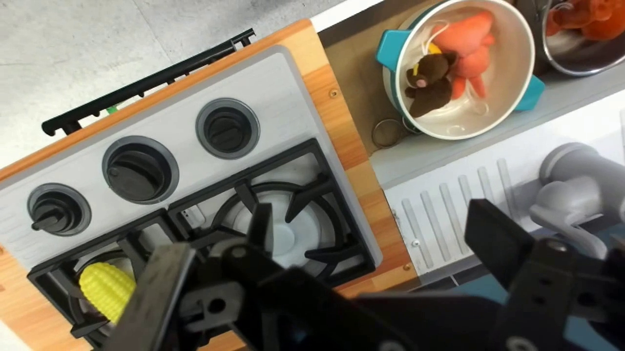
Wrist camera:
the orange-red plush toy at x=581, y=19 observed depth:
34.0 cm
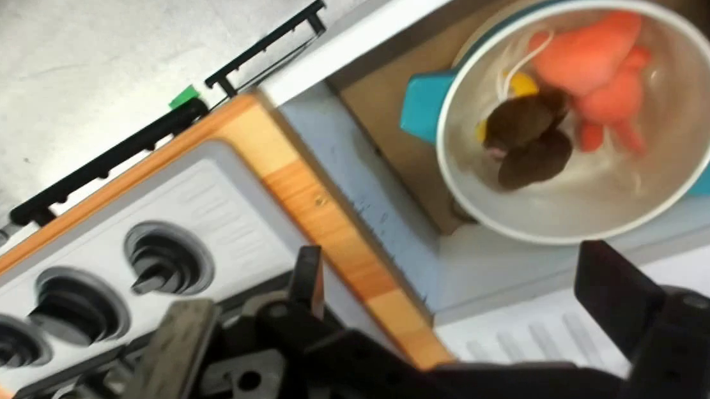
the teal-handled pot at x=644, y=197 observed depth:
23.2 cm
